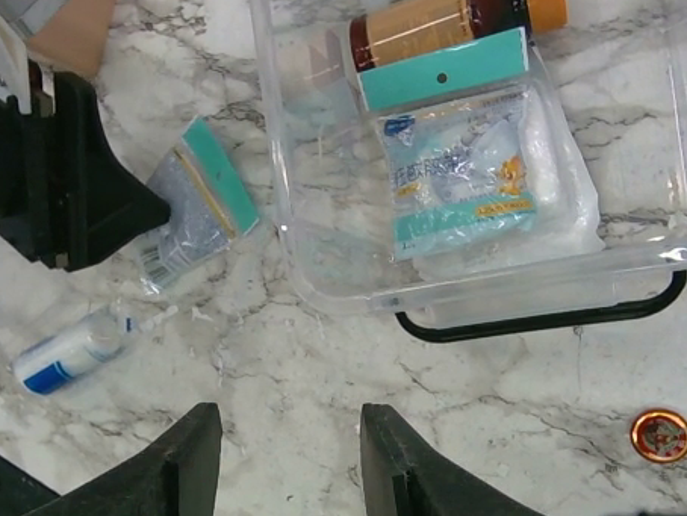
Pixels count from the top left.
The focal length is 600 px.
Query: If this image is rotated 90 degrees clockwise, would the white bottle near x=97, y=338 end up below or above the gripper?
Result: Above.
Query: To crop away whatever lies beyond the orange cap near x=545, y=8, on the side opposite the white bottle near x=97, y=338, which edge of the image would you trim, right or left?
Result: Right.
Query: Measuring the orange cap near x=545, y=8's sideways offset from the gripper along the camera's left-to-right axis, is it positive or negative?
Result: Positive.
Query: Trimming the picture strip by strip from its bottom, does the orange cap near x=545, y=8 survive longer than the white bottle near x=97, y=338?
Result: Yes.
